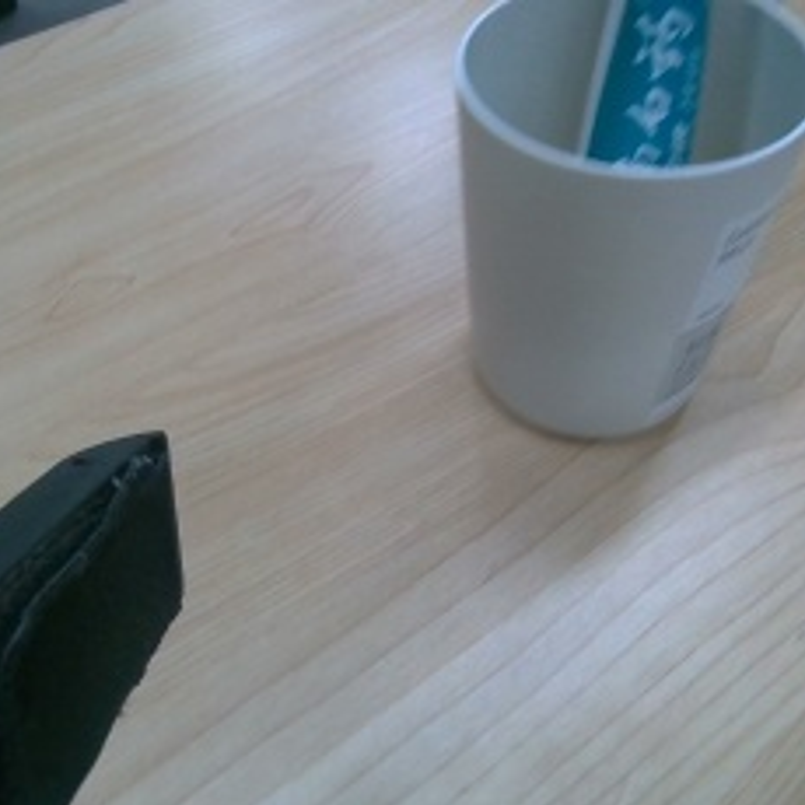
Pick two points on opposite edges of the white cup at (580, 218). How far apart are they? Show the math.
Physical size ~ 6.5 cm
Edge pixels: (467, 218), (771, 218)
Apparent size = 771 - 467 = 304 px
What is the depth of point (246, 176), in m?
0.295
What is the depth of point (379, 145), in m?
0.303
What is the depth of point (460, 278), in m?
0.260
